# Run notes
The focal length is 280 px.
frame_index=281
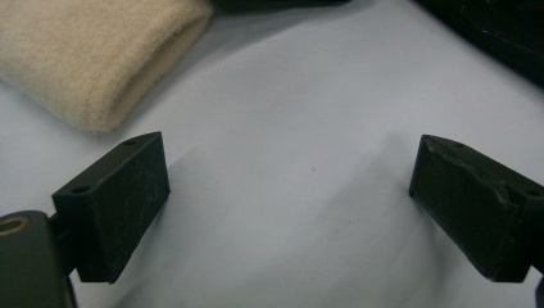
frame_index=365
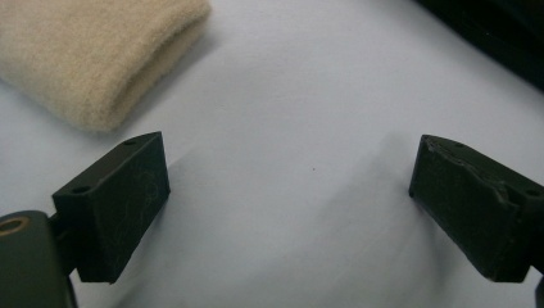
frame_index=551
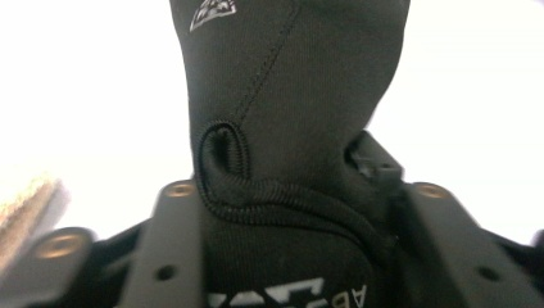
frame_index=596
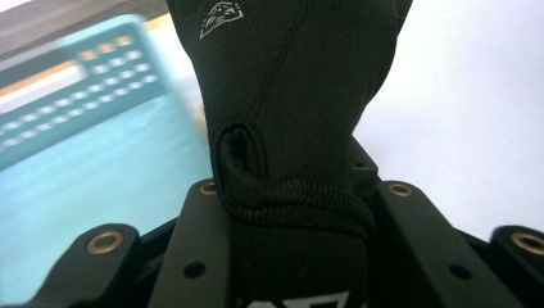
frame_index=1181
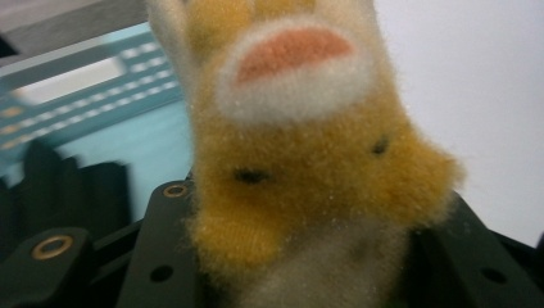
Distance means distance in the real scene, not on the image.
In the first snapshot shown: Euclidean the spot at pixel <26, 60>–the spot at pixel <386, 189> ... 139 millimeters
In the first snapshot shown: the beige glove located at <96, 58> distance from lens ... 98 millimeters
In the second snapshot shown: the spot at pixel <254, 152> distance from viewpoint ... 108 millimeters
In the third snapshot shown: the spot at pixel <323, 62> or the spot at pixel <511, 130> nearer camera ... the spot at pixel <323, 62>
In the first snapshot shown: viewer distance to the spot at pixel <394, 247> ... 94 millimeters
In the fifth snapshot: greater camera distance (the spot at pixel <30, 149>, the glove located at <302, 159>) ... the spot at pixel <30, 149>
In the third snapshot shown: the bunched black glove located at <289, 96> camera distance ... 75 millimeters
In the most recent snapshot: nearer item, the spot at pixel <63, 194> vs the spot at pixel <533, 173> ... the spot at pixel <63, 194>
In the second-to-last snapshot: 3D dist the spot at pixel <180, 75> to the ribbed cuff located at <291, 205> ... 272 millimeters
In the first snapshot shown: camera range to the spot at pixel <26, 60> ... 100 millimeters
